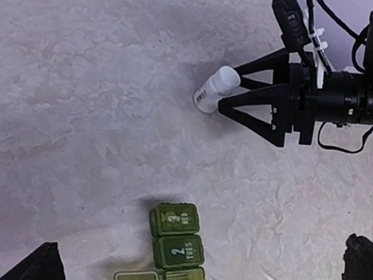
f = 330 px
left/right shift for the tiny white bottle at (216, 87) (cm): right by 2
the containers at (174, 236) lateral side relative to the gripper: left
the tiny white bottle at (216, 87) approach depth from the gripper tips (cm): 28
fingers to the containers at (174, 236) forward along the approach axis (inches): 5
